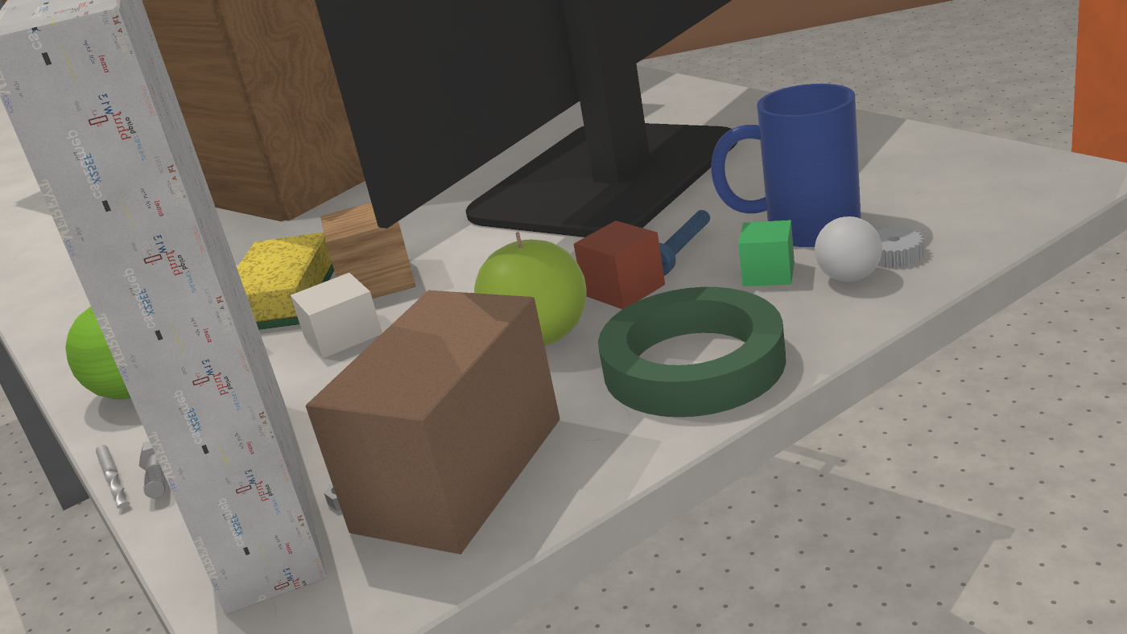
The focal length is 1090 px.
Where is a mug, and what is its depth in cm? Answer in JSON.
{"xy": [800, 158], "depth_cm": 74.2}
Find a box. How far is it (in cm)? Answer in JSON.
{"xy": [437, 418], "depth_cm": 51.7}
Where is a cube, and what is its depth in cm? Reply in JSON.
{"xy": [620, 264], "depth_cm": 72.5}
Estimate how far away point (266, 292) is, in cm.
79.4
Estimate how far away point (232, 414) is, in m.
0.494
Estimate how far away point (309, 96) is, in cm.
99.1
